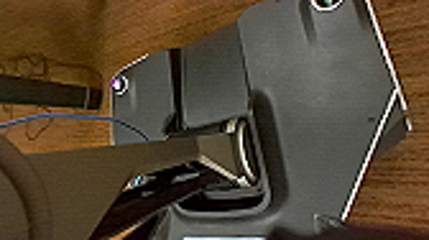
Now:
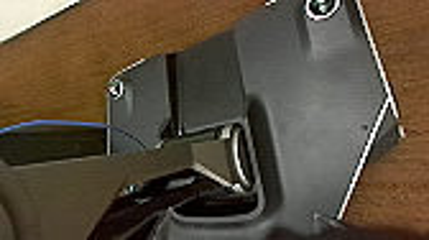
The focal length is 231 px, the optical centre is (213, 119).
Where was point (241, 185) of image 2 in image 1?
[246, 178]
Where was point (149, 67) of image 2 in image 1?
[152, 62]
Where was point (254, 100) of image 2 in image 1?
[258, 94]
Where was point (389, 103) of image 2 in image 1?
[397, 95]
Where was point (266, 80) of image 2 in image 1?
[271, 73]
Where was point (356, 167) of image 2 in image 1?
[363, 160]
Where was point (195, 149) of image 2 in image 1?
[200, 141]
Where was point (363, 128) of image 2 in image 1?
[371, 121]
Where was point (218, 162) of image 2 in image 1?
[223, 154]
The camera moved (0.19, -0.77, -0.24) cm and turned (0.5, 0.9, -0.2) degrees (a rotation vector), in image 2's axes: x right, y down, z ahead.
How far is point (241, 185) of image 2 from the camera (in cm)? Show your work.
Match in image 1: (246, 178)
Lens distortion: small
Corrected for the turn = (246, 178) rotated by (-0.5, -0.9, 0.2) degrees = (242, 180)
Disparity in y = 180 - 185 = -5 px, too small to triangulate
Depth: about 38.7 cm
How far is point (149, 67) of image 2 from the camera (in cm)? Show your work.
Match in image 1: (152, 62)
Lens distortion: small
Corrected for the turn = (152, 62) rotated by (-0.5, -0.9, 0.2) degrees = (148, 64)
Disparity in y = 64 - 67 = -3 px, too small to triangulate
Depth: about 61.4 cm
